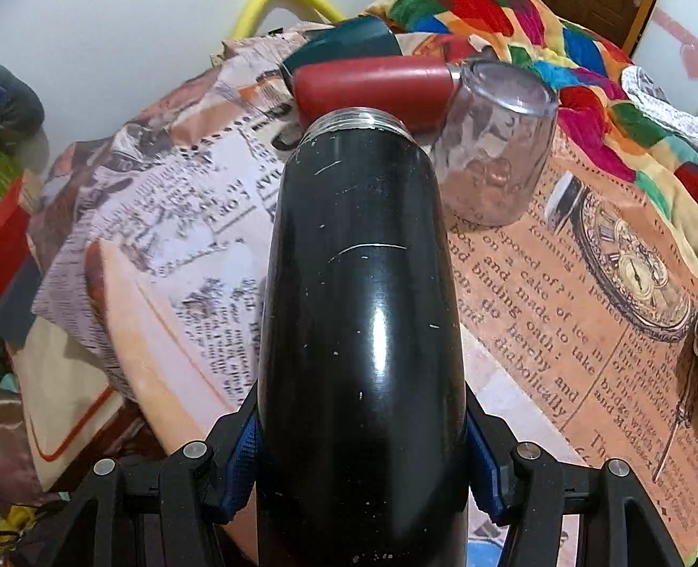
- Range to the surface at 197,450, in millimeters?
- Around 69 millimeters.
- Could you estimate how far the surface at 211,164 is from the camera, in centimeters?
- Close to 23.0 centimeters.
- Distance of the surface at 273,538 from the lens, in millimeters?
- The surface at 273,538 sits about 63 millimeters away.
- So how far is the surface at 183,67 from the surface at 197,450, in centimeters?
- approx 128.4 centimeters
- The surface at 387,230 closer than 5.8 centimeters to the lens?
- No.
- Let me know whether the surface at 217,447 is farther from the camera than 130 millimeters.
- No.
